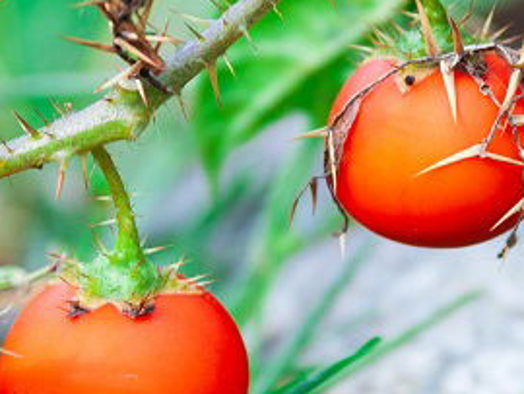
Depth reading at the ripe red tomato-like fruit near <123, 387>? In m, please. Around 0.176 meters
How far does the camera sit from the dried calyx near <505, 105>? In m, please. Around 0.175 meters
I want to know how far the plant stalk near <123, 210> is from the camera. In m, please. Around 0.187 meters
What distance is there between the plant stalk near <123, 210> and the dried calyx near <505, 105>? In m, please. Around 0.041 meters
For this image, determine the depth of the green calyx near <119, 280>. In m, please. Around 0.183 meters
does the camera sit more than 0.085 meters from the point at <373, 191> Yes
